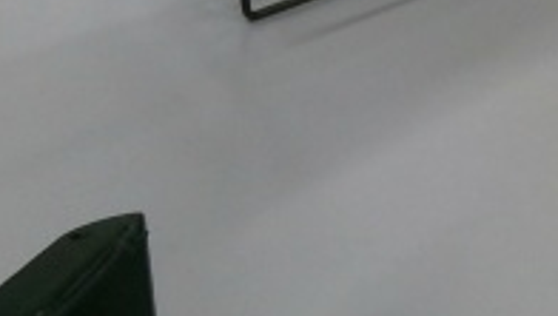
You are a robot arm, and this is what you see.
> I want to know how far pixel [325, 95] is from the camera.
25.4 cm, roughly.
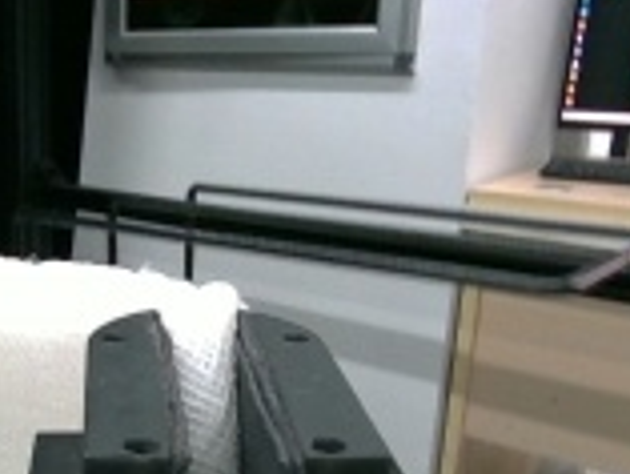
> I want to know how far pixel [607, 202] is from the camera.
138.4 cm, roughly.
